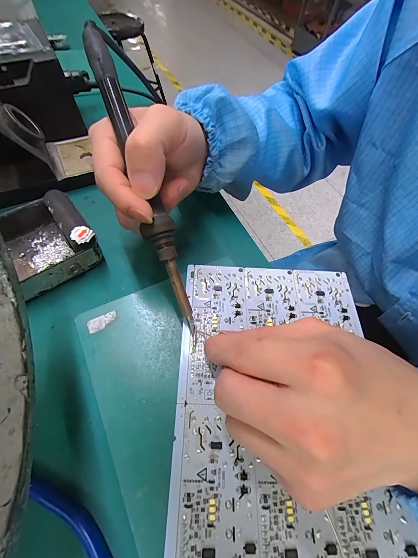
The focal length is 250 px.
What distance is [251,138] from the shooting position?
0.672ft

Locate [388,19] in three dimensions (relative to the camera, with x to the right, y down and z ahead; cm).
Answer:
(14.6, -21.1, 20.0)

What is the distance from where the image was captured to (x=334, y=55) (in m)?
0.249

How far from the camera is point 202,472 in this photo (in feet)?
0.462

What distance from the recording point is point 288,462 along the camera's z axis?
104mm

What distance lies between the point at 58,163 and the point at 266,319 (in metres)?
0.280

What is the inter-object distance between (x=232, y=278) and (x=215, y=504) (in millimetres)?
144

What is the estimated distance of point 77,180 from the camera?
0.891 feet

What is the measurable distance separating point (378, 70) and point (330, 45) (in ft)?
0.204

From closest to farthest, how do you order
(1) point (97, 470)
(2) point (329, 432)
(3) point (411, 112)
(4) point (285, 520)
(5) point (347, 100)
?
(2) point (329, 432)
(4) point (285, 520)
(1) point (97, 470)
(3) point (411, 112)
(5) point (347, 100)

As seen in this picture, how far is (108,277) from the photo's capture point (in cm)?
22.8

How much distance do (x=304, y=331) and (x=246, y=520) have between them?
0.104m

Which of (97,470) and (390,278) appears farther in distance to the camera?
(390,278)

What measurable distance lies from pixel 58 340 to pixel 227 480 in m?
0.158

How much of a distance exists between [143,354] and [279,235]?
1137mm

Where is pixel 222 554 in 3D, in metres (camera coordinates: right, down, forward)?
(0.007, 0.139, 0.124)

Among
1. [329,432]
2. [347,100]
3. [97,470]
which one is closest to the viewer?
[329,432]

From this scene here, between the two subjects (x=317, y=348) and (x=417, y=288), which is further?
(x=417, y=288)

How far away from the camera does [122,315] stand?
0.670 feet

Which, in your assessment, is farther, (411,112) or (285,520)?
(411,112)

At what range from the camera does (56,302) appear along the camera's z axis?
211mm

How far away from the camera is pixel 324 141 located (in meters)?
0.293

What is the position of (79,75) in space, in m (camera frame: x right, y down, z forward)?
(-0.160, -0.251, 0.304)
